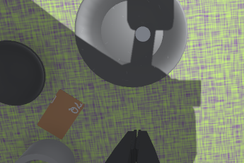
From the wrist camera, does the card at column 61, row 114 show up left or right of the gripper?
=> left
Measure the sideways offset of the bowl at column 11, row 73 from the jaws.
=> left by 24.6 centimetres
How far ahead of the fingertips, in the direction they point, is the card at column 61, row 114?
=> about 29.7 centimetres
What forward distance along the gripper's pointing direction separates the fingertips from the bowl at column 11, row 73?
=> about 29.3 centimetres
